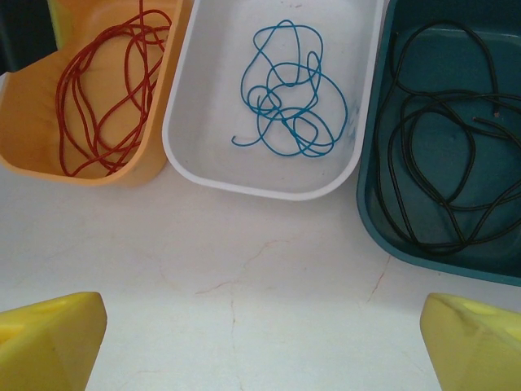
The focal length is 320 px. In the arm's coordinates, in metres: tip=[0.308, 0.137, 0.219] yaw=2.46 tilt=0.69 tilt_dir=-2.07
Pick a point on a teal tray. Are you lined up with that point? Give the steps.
Teal tray: pixel (444, 60)
Where the gripper would land if it went straight down: (295, 278)
Gap right in the image ≈ 0.145 m
Gap up in the image ≈ 0.202 m
Image right, in the arm's axes = (cos(yaw), sin(yaw)) = (cos(2.46), sin(2.46)) = (-0.777, 0.630)
Image up, in the arm's axes = (-sin(yaw), cos(yaw)) = (-0.630, -0.777)
Move = gap right · image right + gap up · image up = 0.145 · (-0.777, 0.630) + 0.202 · (-0.630, -0.777) = (-0.240, -0.066) m
Target = tip + move = (0.308, 0.137) + (-0.240, -0.066) = (0.068, 0.071) m
Length of the move = √((-0.240)² + (-0.066)²) = 0.249 m
Lined up (within 0.02 m)? 0.249 ≥ 0.02, so no
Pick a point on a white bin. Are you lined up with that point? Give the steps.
White bin: pixel (207, 113)
Where the gripper would land if it went straight down: (295, 278)
Gap right in the image ≈ -0.086 m
Gap up in the image ≈ 0.163 m
Image right, in the arm's axes = (cos(yaw), sin(yaw)) = (cos(2.46), sin(2.46)) = (-0.777, 0.630)
Image up, in the arm's axes = (-sin(yaw), cos(yaw)) = (-0.630, -0.777)
Move = gap right · image right + gap up · image up = -0.086 · (-0.777, 0.630) + 0.163 · (-0.630, -0.777) = (-0.036, -0.181) m
Target = tip + move = (0.308, 0.137) + (-0.036, -0.181) = (0.272, -0.044) m
Length of the move = √((-0.036)² + (-0.181)²) = 0.185 m
Lined up (within 0.02 m)? 0.185 ≥ 0.02, so no
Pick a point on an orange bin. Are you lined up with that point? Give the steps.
Orange bin: pixel (29, 133)
Where the gripper would land if it went straight down: (295, 278)
Gap right in the image ≈ -0.264 m
Gap up in the image ≈ 0.140 m
Image right, in the arm's axes = (cos(yaw), sin(yaw)) = (cos(2.46), sin(2.46)) = (-0.777, 0.630)
Image up, in the arm's axes = (-sin(yaw), cos(yaw)) = (-0.630, -0.777)
Move = gap right · image right + gap up · image up = -0.264 · (-0.777, 0.630) + 0.140 · (-0.630, -0.777) = (0.117, -0.275) m
Target = tip + move = (0.308, 0.137) + (0.117, -0.275) = (0.425, -0.138) m
Length of the move = √(0.117² + (-0.275)²) = 0.299 m
Lined up (within 0.02 m)? 0.299 ≥ 0.02, so no
